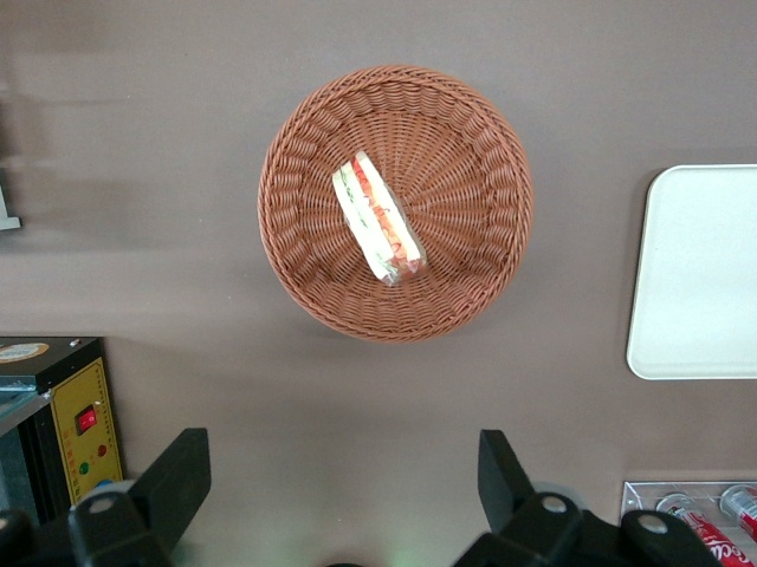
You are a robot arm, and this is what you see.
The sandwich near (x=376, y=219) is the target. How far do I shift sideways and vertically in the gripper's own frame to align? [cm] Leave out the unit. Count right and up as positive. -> 0.9, 7.3
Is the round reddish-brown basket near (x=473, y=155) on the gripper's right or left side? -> right
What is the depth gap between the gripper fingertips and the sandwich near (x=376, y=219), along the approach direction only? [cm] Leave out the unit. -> 30.4
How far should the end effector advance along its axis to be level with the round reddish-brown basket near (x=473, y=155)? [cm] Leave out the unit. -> 37.6
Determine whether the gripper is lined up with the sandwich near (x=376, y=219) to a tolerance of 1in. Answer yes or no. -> no
